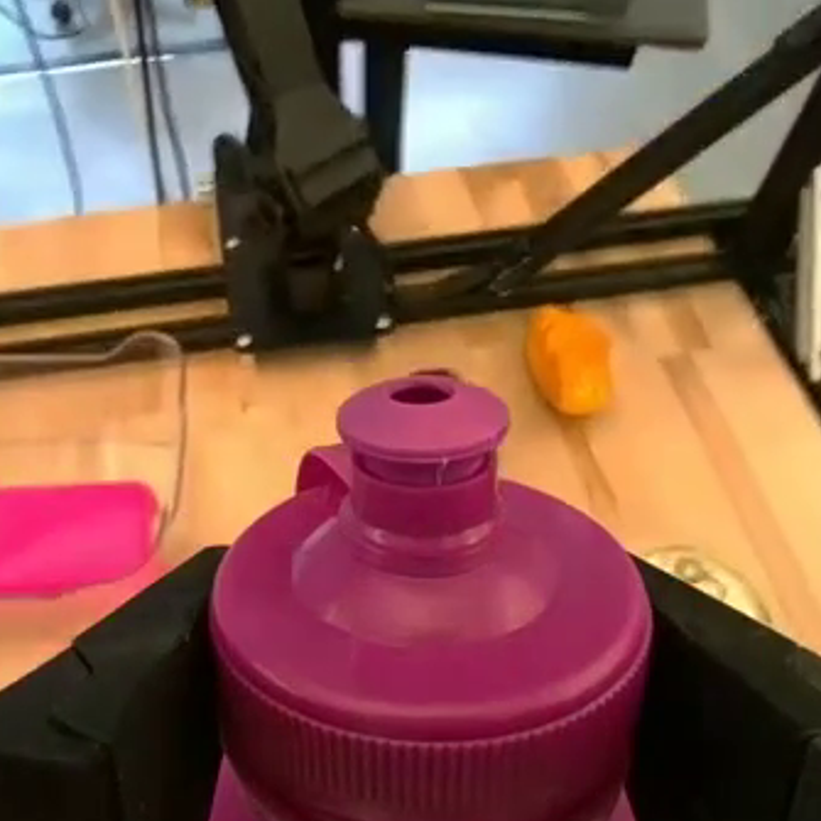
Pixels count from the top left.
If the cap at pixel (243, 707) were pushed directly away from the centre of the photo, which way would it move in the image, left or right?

Left.

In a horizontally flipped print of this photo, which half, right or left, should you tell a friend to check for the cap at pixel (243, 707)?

Right.

